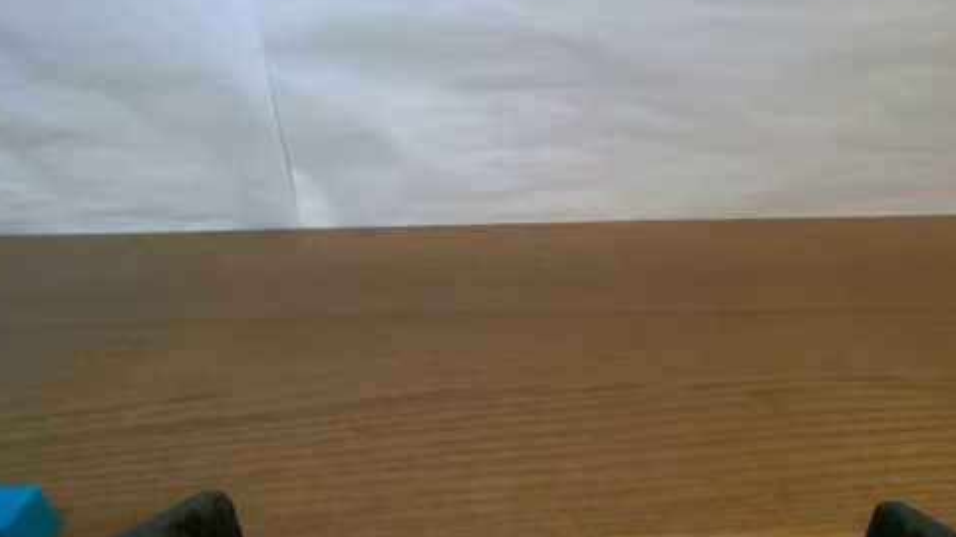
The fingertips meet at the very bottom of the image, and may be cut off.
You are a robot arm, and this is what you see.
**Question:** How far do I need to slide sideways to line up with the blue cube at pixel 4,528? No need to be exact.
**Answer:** 10 inches to the left

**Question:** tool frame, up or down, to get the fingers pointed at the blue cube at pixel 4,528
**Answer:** down

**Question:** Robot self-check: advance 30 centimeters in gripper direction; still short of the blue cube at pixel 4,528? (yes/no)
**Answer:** no

